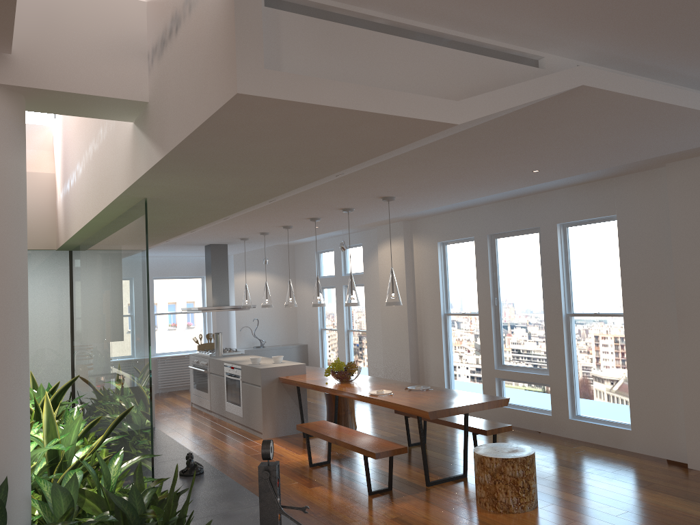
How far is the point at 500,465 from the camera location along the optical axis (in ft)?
14.6

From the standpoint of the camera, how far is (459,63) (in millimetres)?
2482

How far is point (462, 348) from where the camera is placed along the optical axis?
8132 mm

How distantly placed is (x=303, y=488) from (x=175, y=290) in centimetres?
726

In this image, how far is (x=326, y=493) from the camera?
506cm

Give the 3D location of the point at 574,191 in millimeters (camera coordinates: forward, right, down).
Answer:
(6474, 2398, -756)

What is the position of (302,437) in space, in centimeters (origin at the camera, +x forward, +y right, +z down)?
(717, -56, 206)

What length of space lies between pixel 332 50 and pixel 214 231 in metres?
5.70

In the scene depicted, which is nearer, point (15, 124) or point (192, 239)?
point (15, 124)

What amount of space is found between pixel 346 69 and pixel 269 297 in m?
5.97

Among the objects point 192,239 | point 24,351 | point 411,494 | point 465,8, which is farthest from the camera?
point 192,239

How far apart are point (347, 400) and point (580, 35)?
18.5 ft

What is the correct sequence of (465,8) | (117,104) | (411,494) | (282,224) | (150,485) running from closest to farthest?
1. (465,8)
2. (117,104)
3. (150,485)
4. (411,494)
5. (282,224)

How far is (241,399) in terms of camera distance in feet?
25.3

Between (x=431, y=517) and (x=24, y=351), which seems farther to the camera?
(x=431, y=517)

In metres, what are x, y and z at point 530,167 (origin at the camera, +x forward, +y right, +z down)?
(4.47, 1.33, -0.70)

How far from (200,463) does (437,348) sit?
173 inches

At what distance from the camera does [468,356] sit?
8.03m

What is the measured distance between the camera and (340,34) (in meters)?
2.19

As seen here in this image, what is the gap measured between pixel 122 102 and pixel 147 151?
0.24m

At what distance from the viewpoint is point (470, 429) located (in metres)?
5.61

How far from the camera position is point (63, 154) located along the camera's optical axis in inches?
228
